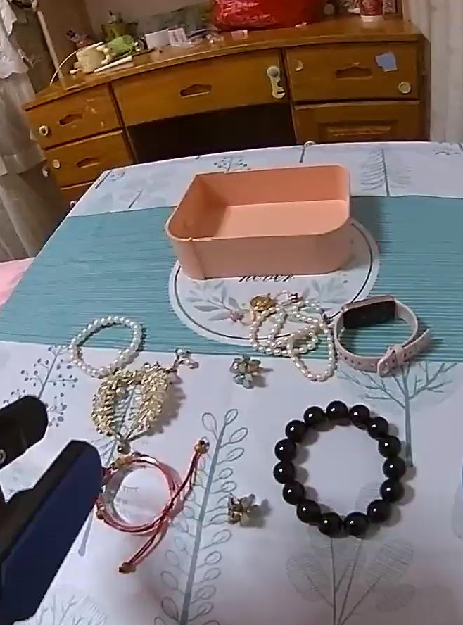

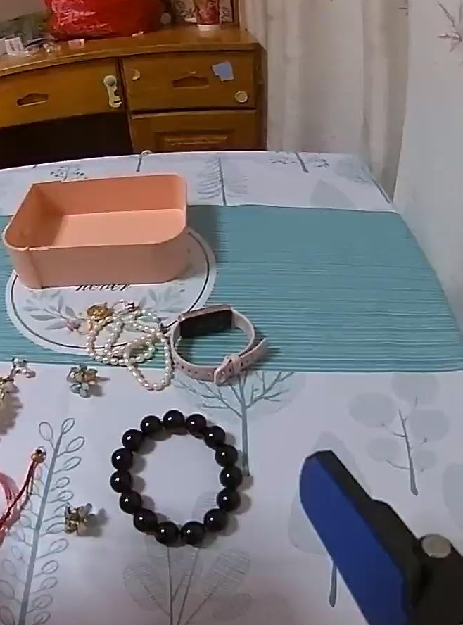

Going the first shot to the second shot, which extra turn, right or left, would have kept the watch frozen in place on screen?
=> left
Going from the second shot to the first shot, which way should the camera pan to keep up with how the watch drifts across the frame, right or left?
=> right
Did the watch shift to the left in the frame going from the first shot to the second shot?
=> yes
